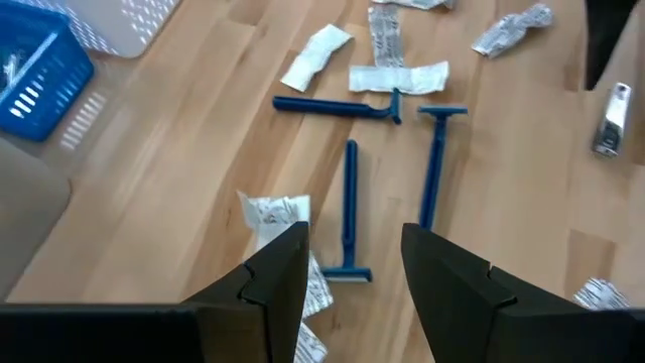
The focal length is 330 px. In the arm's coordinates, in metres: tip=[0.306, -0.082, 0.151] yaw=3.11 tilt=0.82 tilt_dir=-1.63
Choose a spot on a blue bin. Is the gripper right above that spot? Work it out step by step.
Blue bin: pixel (54, 74)
Spot straight below the gripper: (334, 299)
Offset right in the picture ≈ -0.246 m
Offset up in the picture ≈ 0.183 m
Picture right, in the arm's axes = (cos(yaw), sin(yaw)) = (cos(3.11), sin(3.11)) = (-1.000, 0.032)
Picture up, in the arm's axes = (-sin(yaw), cos(yaw)) = (-0.032, -1.000)
Move = offset right · picture right + offset up · picture up = -0.246 · (-1.000, 0.032) + 0.183 · (-0.032, -1.000) = (0.240, -0.191) m
Goal = tip + move = (0.306, -0.082) + (0.240, -0.191) = (0.546, -0.273) m
Distance to move = √(0.240² + (-0.191)²) = 0.307 m
Lined up (within 0.02 m)? 0.307 ≥ 0.02, so no
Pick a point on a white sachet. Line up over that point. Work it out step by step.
White sachet: pixel (330, 38)
Spot straight below the gripper: (334, 299)
Offset right in the picture ≈ -0.002 m
Offset up in the picture ≈ 0.238 m
Picture right, in the arm's axes = (cos(yaw), sin(yaw)) = (cos(3.11), sin(3.11)) = (-1.000, 0.032)
Picture up, in the arm's axes = (-sin(yaw), cos(yaw)) = (-0.032, -1.000)
Move = offset right · picture right + offset up · picture up = -0.002 · (-1.000, 0.032) + 0.238 · (-0.032, -1.000) = (-0.006, -0.238) m
Goal = tip + move = (0.306, -0.082) + (-0.006, -0.238) = (0.300, -0.320) m
Distance to move = √((-0.006)² + (-0.238)²) = 0.238 m
Already lined up (within 0.02 m)? 0.238 ≥ 0.02, so no
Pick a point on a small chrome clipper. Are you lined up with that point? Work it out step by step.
Small chrome clipper: pixel (610, 134)
Spot straight below the gripper: (334, 299)
Offset right in the picture ≈ 0.219 m
Offset up in the picture ≈ 0.118 m
Picture right, in the arm's axes = (cos(yaw), sin(yaw)) = (cos(3.11), sin(3.11)) = (-1.000, 0.032)
Picture up, in the arm's axes = (-sin(yaw), cos(yaw)) = (-0.032, -1.000)
Move = offset right · picture right + offset up · picture up = 0.219 · (-1.000, 0.032) + 0.118 · (-0.032, -1.000) = (-0.223, -0.111) m
Goal = tip + move = (0.306, -0.082) + (-0.223, -0.111) = (0.083, -0.193) m
Distance to move = √((-0.223)² + (-0.111)²) = 0.249 m
Lined up (within 0.02 m)? 0.249 ≥ 0.02, so no
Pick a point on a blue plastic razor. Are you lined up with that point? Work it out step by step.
Blue plastic razor: pixel (285, 104)
Spot straight below the gripper: (334, 299)
Offset right in the picture ≈ -0.041 m
Offset up in the picture ≈ 0.162 m
Picture right, in the arm's axes = (cos(yaw), sin(yaw)) = (cos(3.11), sin(3.11)) = (-1.000, 0.032)
Picture up, in the arm's axes = (-sin(yaw), cos(yaw)) = (-0.032, -1.000)
Move = offset right · picture right + offset up · picture up = -0.041 · (-1.000, 0.032) + 0.162 · (-0.032, -1.000) = (0.036, -0.163) m
Goal = tip + move = (0.306, -0.082) + (0.036, -0.163) = (0.342, -0.245) m
Distance to move = √(0.036² + (-0.163)²) = 0.167 m
Lined up (within 0.02 m)? 0.167 ≥ 0.02, so no
